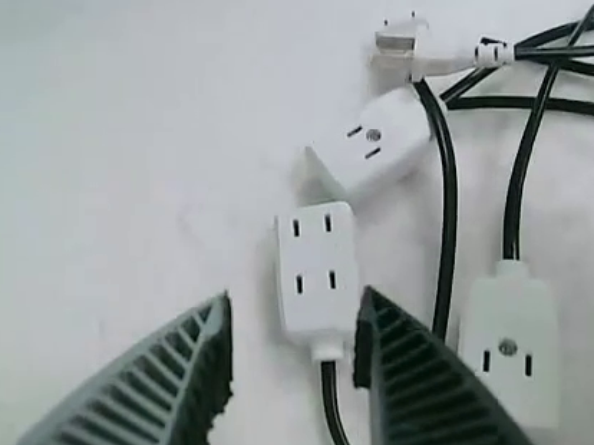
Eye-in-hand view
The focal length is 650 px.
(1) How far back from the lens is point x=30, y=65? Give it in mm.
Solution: 368 mm
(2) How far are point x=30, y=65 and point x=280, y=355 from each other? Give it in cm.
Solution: 24.1 cm
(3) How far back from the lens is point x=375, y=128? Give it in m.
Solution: 0.257 m
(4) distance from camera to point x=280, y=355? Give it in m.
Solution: 0.240 m
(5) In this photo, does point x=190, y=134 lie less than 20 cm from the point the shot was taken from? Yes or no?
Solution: No
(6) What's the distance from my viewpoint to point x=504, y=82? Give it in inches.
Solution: 10.8 in
